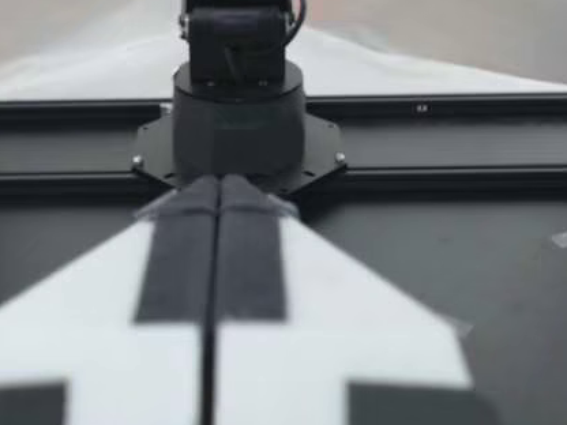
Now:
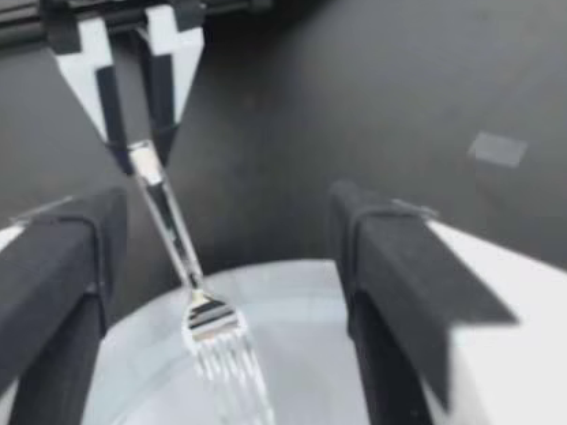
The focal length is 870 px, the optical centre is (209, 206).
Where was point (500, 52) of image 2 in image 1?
[458, 264]
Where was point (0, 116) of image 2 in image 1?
[61, 245]
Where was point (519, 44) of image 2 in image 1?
[473, 261]
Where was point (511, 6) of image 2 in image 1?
[468, 237]
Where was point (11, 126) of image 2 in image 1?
[70, 253]
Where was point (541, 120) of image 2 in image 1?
[486, 311]
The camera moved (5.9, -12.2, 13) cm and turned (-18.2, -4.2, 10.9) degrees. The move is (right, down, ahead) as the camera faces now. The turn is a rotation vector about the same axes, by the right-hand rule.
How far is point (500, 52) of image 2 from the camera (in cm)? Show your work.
Same point in image 1: (458, 264)
Lens distortion: small
With the camera's turn undone = (458, 264) rotated by (18.2, 4.2, -10.9) degrees = (520, -76)
Shift in y = -76 − 52 = -128 px
Pixels from centre = -76 − 206 = -282 px
Depth = (focal length × move down − pixels from centre × move ahead) ÷ shift = (870 × (-12.2) − (-282) × 13) ÷ (-128) = (-10614 − (-3666)) ÷ (-128) = -6948 ÷ (-128) = 54.3 cm
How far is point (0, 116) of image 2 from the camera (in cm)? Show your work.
Same point in image 1: (61, 245)
Lens distortion: small
With the camera's turn undone = (61, 245) rotated by (18.2, 4.2, -10.9) degrees = (106, -12)
Shift in y = -12 − 116 = -128 px
Pixels from centre = -12 − 206 = -218 px
Depth = (focal length × move down − pixels from centre × move ahead) ÷ shift = (870 × (-12.2) − (-218) × 13) ÷ (-128) = (-10614 − (-2834)) ÷ (-128) = -7780 ÷ (-128) = 60.8 cm
